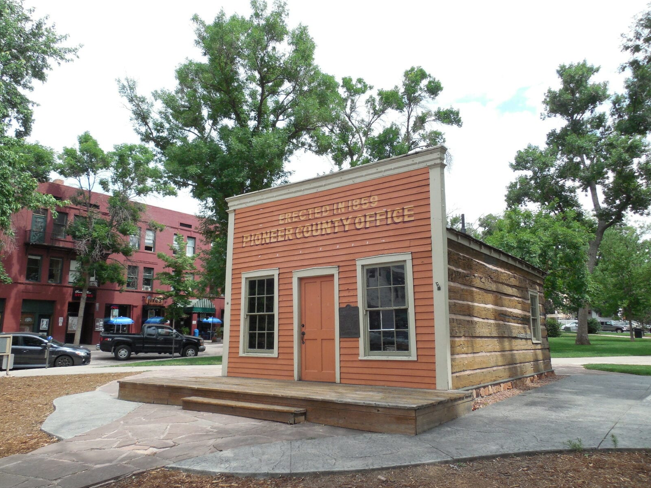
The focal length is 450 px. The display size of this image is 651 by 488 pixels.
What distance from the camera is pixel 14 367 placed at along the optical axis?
16.0 meters

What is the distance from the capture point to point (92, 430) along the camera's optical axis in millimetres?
6179

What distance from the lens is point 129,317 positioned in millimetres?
33314

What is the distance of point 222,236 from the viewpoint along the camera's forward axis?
2408 cm

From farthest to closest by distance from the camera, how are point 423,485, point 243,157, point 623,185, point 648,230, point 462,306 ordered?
1. point 648,230
2. point 623,185
3. point 243,157
4. point 462,306
5. point 423,485

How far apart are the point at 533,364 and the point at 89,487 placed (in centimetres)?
1004

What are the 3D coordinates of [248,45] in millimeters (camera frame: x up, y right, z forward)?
(9943, -3863, 22495)

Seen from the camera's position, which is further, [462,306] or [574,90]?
[574,90]

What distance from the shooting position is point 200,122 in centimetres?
2463

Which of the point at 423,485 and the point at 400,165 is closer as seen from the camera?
the point at 423,485

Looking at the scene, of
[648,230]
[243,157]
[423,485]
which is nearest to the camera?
[423,485]

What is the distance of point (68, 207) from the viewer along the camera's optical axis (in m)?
30.2

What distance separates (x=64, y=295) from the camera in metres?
29.7

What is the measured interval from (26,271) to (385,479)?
31103 millimetres

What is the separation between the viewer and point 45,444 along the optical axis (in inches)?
220

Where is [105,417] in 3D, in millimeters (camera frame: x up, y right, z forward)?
(-2698, -3418, 6976)

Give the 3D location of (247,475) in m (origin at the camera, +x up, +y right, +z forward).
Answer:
(-2.20, -0.74, 4.25)

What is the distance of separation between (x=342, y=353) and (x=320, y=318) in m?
0.82

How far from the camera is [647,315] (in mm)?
46761

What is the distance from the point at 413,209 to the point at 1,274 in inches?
968

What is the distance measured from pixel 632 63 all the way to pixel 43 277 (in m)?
32.7

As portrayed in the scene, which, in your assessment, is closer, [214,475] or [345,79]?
[214,475]

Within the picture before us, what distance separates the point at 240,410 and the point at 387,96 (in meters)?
24.9
